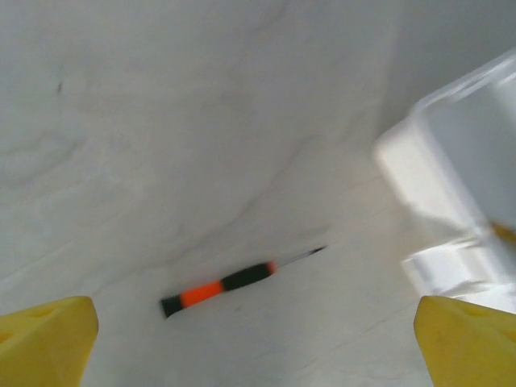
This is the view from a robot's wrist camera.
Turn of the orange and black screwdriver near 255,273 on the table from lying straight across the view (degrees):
20
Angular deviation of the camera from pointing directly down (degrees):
15
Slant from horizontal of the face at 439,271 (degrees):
42
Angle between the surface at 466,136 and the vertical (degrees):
90
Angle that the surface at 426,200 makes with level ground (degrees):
83
